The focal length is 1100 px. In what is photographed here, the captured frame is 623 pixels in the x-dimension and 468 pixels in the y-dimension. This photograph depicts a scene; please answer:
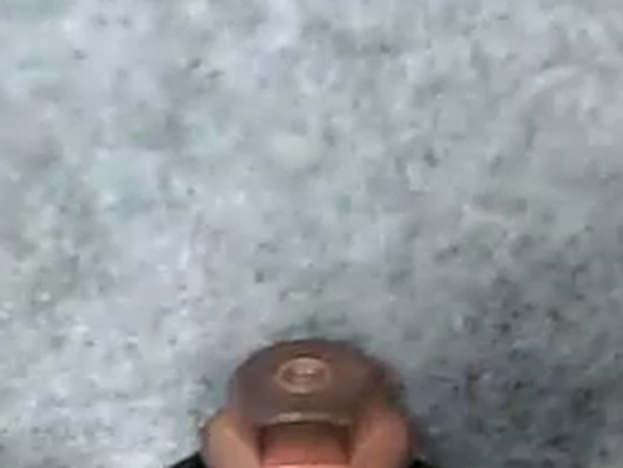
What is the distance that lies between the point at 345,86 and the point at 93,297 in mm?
31

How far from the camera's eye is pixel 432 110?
0.318 feet

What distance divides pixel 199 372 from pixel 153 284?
1.0 centimetres

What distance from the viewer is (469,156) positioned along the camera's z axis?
0.323 feet

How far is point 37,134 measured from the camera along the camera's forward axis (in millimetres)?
97

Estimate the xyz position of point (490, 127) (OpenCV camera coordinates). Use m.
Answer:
(0.016, -0.009, 0.098)

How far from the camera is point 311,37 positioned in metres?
0.094

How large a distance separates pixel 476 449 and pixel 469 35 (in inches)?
1.69

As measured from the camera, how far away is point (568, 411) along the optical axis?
110 millimetres

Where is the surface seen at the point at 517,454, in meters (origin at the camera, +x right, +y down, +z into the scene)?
(0.021, 0.023, 0.112)

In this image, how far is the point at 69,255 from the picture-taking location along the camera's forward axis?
0.102m

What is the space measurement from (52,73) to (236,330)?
0.029 metres

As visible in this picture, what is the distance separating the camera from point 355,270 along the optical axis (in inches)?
4.05

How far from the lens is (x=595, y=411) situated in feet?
0.360

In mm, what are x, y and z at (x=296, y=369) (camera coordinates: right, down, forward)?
(-1, 13, 105)

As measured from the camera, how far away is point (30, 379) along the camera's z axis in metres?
0.107

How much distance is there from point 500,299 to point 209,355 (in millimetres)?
29

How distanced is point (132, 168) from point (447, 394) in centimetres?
3.8
